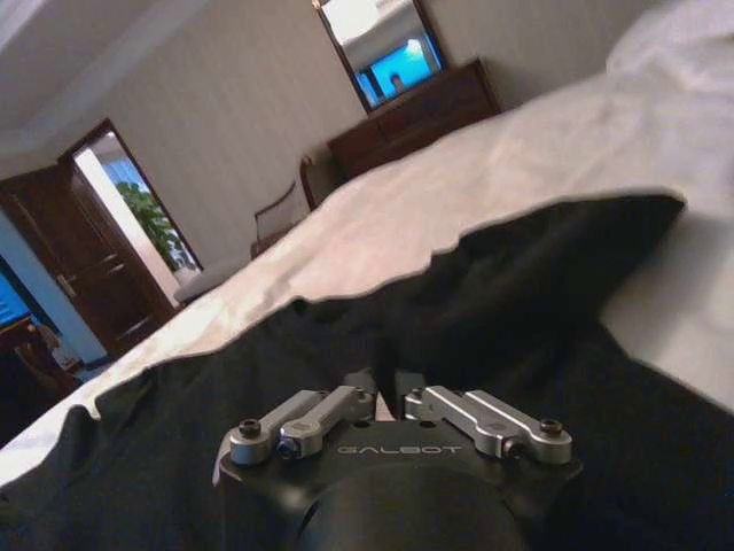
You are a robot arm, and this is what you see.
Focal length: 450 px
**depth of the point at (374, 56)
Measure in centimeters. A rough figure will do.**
Approx. 333 centimeters.

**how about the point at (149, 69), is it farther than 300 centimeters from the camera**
Yes.

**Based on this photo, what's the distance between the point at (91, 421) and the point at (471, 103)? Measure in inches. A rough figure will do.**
Approx. 112 inches.

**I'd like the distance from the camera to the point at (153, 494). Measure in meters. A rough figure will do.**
Approx. 0.30 meters.

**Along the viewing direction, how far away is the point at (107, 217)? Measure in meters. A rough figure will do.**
Approx. 4.74 meters.

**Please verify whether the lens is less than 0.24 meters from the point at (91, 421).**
No.

